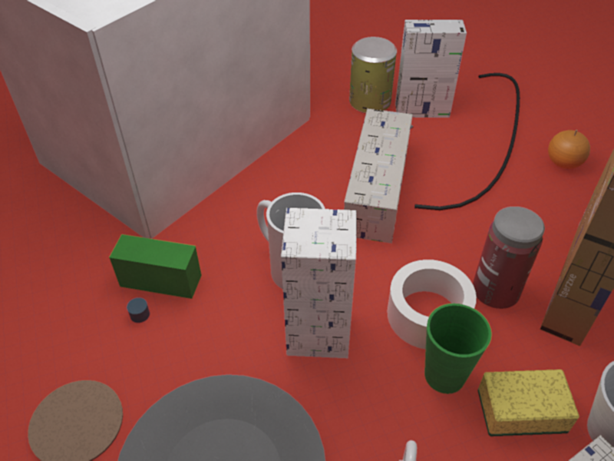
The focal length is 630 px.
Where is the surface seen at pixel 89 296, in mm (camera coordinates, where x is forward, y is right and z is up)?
(832, -288, -88)

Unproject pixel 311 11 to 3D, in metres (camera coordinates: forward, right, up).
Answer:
(1.340, 0.011, 0.466)

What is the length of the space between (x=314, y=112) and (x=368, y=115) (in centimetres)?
14.9

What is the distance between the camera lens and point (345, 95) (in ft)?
3.72

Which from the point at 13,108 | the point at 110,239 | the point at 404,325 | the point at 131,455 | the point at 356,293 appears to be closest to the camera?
the point at 131,455

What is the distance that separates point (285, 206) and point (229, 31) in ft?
0.79

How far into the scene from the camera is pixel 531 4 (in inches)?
53.34

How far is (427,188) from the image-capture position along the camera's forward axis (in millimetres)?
969

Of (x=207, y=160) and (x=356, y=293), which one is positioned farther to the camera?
(x=207, y=160)

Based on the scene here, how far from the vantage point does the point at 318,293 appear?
0.67 m

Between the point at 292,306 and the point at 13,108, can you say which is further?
the point at 13,108

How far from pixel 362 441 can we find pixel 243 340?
0.630ft

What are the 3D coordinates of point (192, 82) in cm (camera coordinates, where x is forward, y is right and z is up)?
(81.5, -14.9, 19.1)

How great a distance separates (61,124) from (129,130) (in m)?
0.15

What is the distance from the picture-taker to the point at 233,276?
855 millimetres

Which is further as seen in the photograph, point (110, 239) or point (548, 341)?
point (110, 239)

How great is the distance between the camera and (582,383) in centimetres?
74.3

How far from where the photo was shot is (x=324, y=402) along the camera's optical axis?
0.73 m

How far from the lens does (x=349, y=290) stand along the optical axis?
26.23 inches

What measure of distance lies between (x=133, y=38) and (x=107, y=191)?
0.846ft

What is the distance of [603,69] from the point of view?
1185mm

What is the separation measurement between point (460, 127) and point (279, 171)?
1.057 ft

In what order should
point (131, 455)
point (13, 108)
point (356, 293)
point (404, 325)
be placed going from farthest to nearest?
point (13, 108)
point (356, 293)
point (404, 325)
point (131, 455)
